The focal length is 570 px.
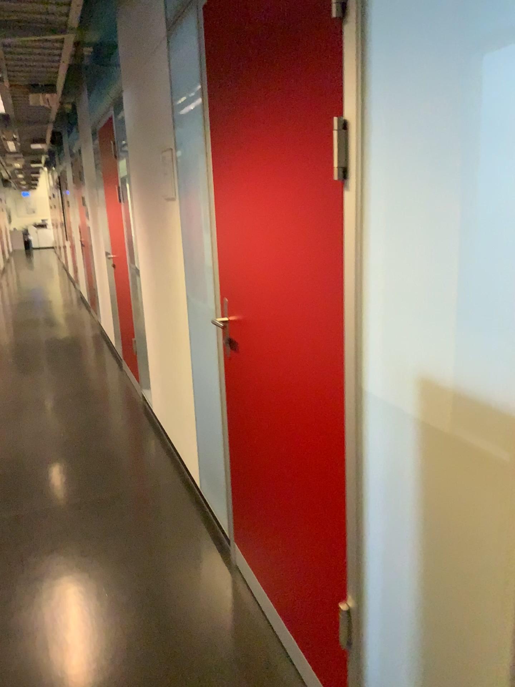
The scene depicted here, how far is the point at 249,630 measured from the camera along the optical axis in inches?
78.4

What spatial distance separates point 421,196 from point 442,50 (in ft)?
0.72

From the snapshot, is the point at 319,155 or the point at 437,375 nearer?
the point at 437,375

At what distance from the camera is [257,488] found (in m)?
1.97

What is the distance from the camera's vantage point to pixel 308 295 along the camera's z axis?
1.41 meters

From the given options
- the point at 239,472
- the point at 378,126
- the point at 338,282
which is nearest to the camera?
the point at 378,126

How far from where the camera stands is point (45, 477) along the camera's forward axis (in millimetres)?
3193

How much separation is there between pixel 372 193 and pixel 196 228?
52.9 inches

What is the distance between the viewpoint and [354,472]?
4.27 feet

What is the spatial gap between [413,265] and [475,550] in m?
0.49

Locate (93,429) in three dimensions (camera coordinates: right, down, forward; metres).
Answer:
(-1.10, 0.63, 3.86)

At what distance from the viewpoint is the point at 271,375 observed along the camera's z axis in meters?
1.71

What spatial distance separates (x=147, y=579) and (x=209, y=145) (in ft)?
5.58

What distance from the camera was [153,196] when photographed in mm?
3158

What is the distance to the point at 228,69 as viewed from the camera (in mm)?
1743

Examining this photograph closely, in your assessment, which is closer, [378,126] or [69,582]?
[378,126]

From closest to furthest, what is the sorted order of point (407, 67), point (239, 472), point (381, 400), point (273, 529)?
point (407, 67), point (381, 400), point (273, 529), point (239, 472)

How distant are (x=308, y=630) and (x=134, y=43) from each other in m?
2.81

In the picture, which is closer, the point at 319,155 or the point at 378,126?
the point at 378,126

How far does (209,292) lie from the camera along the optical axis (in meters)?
2.36

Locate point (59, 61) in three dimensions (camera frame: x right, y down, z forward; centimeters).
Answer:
(-118, -163, 340)

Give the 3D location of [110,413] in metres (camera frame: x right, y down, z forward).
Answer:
(-1.07, 0.56, 4.16)

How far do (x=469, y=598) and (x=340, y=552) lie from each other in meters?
0.46
